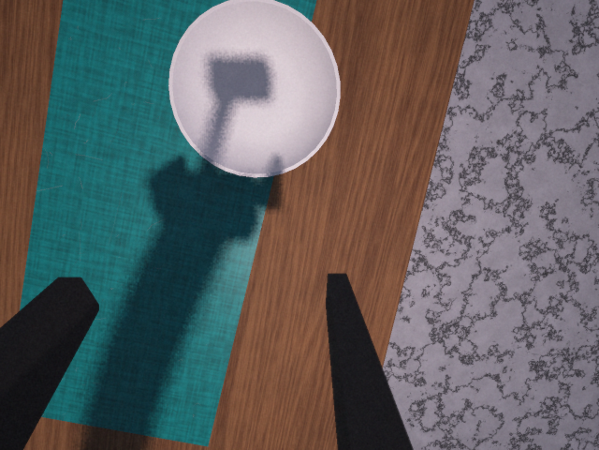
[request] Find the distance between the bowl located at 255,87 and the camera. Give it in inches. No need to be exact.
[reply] The depth is 11 in.
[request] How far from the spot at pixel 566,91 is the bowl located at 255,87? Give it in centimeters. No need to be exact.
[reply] About 127 cm, straight-line.
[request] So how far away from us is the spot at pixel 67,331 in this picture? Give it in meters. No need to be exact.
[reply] Looks like 0.08 m.
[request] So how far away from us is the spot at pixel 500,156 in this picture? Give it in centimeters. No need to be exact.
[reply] Around 106 cm.
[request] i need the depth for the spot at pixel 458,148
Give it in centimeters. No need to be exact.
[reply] I'd estimate 105 cm.
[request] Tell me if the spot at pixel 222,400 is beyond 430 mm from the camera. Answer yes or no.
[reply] No
